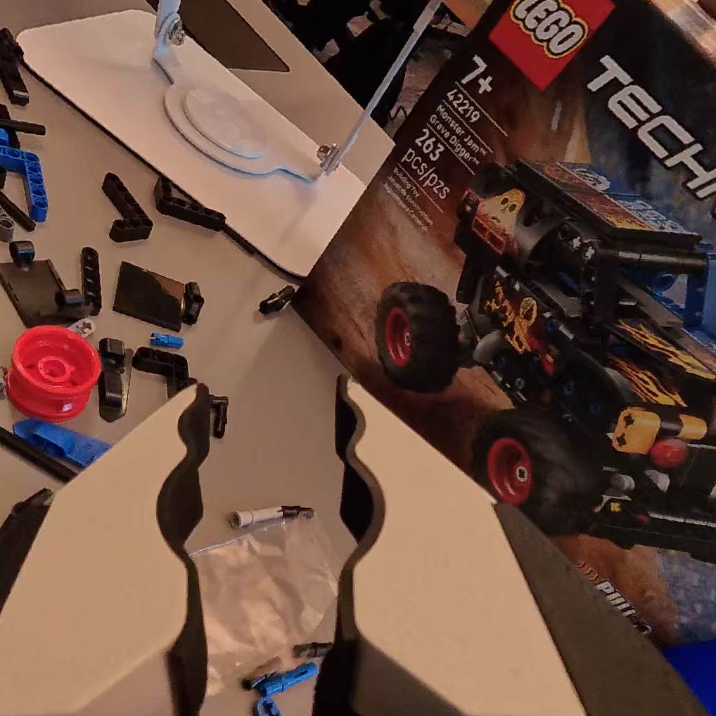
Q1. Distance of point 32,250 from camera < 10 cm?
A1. no

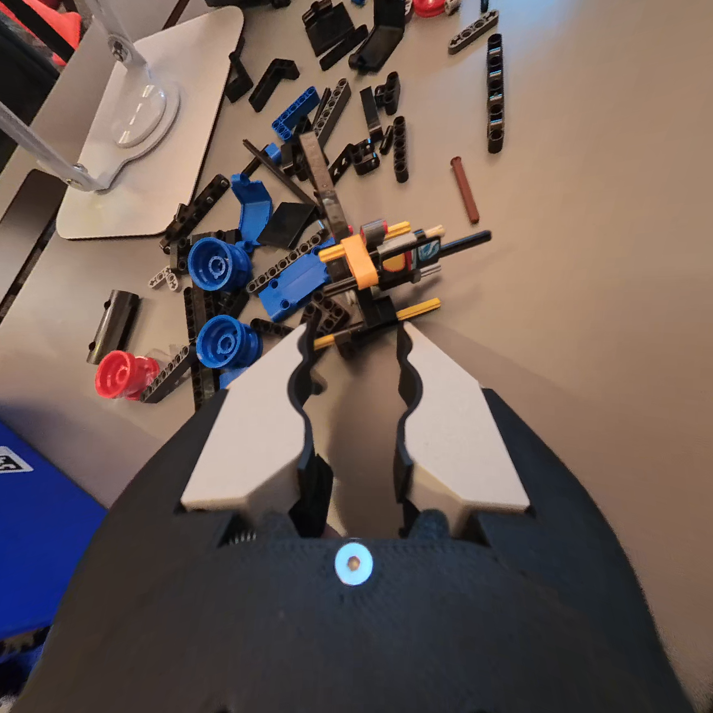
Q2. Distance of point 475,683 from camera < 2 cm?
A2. no

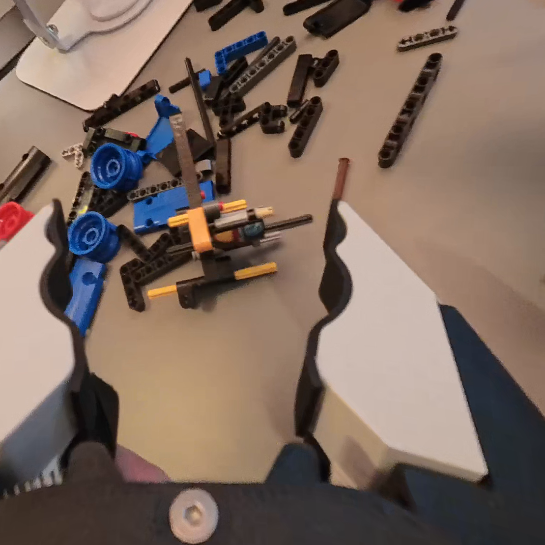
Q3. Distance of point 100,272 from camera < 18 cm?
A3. no

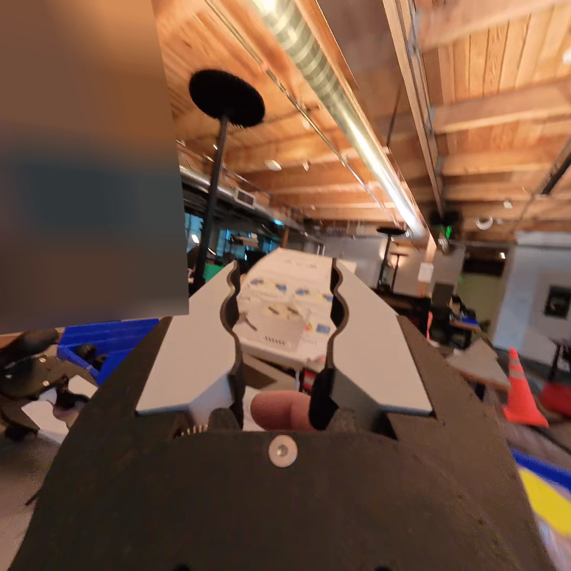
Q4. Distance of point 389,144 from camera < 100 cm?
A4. no

